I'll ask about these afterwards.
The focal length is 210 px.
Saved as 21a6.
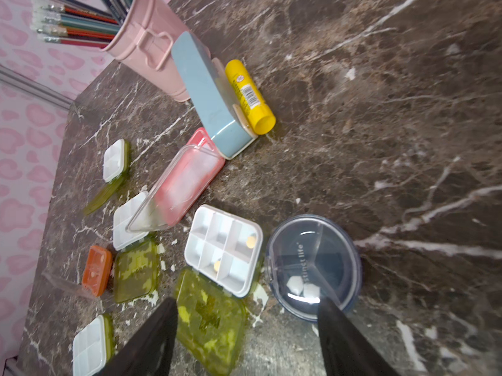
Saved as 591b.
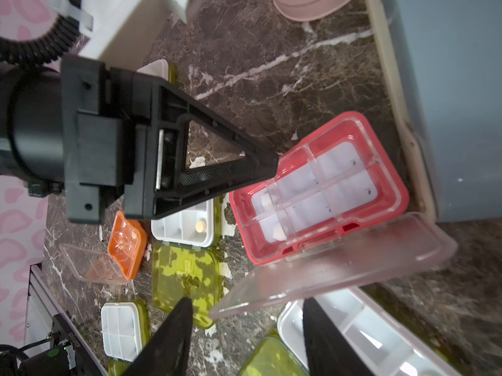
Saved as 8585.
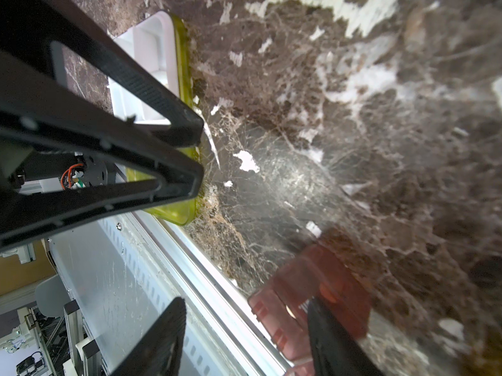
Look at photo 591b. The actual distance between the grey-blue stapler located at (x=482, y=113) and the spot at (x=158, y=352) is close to 13.6cm.
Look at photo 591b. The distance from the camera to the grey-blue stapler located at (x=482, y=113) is 8.0cm.
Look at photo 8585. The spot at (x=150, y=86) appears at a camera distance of 8.7cm.
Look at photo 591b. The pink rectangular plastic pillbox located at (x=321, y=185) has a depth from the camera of 15.4cm.
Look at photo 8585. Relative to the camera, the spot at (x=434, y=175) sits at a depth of 8.3cm.
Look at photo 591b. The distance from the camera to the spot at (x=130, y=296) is 29.0cm.
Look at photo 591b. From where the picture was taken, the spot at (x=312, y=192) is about 15.7cm away.
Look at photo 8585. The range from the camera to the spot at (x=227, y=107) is 13.4cm.
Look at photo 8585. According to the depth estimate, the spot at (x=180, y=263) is 20.4cm from the camera.
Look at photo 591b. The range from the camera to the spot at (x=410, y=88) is 9.5cm.
